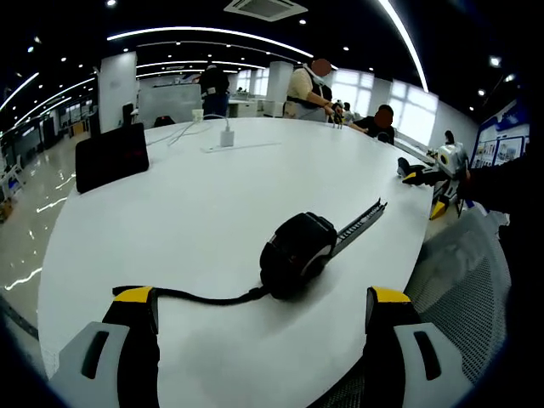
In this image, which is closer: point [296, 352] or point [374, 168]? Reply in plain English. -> Point [296, 352], I think.
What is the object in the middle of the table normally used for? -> Measuring lengths
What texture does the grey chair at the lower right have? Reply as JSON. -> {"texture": "mesh"}
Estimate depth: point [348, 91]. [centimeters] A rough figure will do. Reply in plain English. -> Roughly 466cm from the viewpoint.
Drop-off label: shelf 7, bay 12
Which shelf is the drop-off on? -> The drop-off is on shelf 7.
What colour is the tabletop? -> The tabletop is white.
